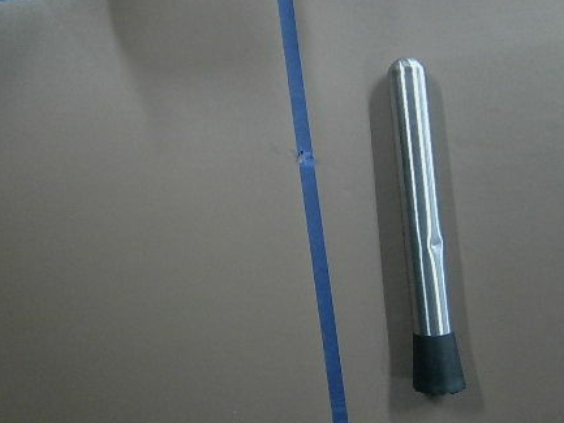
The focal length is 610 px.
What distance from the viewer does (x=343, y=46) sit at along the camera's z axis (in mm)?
392

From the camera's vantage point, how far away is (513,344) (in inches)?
15.75

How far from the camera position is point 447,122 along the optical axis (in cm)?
39.5

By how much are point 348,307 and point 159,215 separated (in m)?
0.137

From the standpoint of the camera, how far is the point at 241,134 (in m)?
0.393

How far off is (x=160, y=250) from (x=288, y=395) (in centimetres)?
12.5

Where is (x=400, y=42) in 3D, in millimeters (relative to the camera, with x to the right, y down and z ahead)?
(77, -111, 392)

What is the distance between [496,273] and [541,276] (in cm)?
2.8

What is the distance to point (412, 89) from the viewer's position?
0.377 metres

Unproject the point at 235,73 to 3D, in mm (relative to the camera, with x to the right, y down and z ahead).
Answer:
(-31, -90, 392)

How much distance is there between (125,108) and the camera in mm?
392

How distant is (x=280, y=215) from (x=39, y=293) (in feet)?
0.543

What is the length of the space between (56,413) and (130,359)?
0.060m

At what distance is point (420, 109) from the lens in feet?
1.242

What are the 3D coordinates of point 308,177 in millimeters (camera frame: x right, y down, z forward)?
(17, -22, 395)

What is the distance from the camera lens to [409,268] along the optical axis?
38.9cm

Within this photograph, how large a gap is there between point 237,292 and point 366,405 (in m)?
0.110

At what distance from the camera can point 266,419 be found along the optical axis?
1.313 feet
